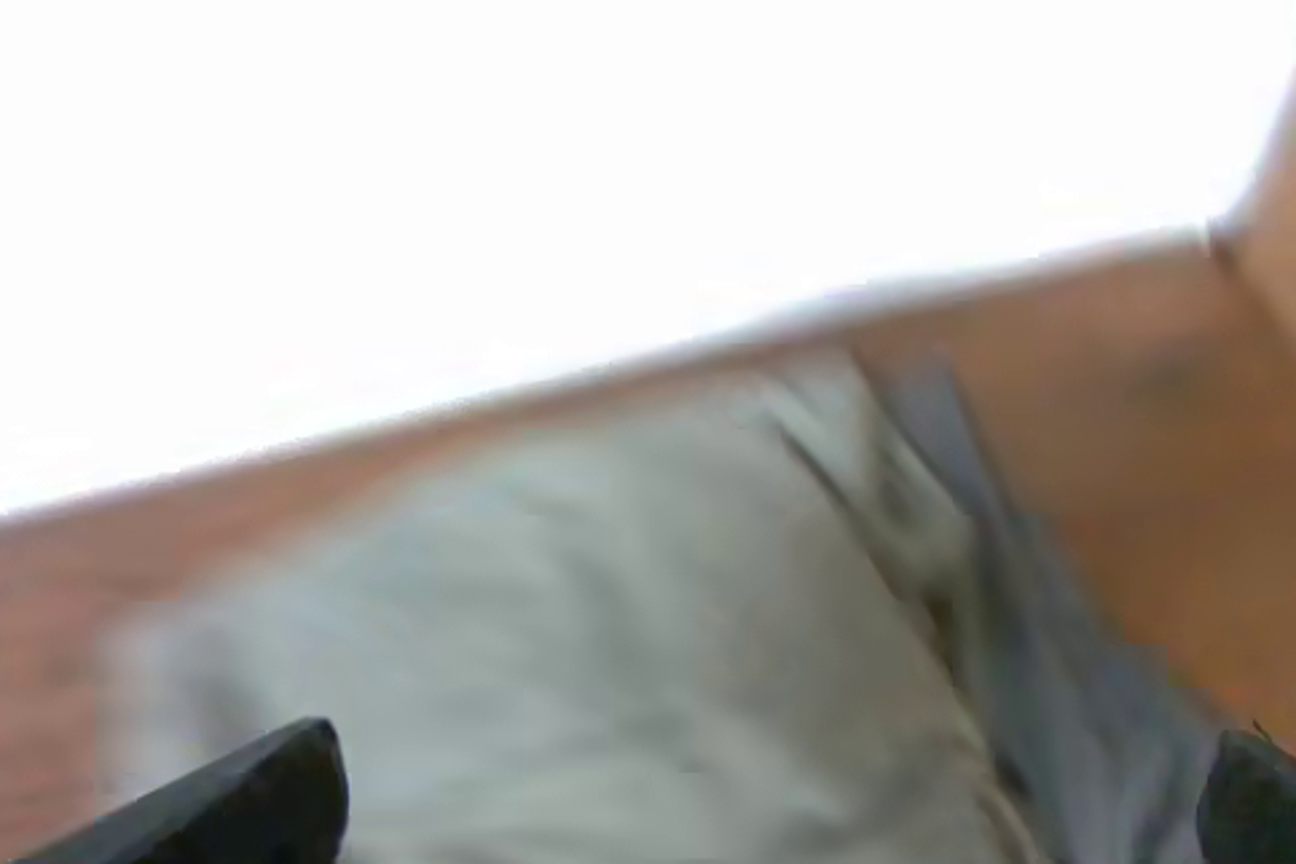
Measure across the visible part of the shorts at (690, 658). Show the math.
True size ≈ 44.8 cm
Edges: (105, 658), (1160, 658)
Apparent size = 1160 - 105 = 1055 px
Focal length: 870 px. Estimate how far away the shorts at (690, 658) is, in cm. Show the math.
Distance from the camera = focal length · true size / apparent size = 870 · 44.8 / 1055 = 36.9 cm
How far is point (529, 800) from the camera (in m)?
0.33
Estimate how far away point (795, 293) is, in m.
0.41
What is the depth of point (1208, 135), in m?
0.40
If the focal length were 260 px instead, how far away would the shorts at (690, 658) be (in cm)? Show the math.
Distance from the camera = focal length · true size / apparent size = 260 · 44.8 / 1055 = 11.0 cm
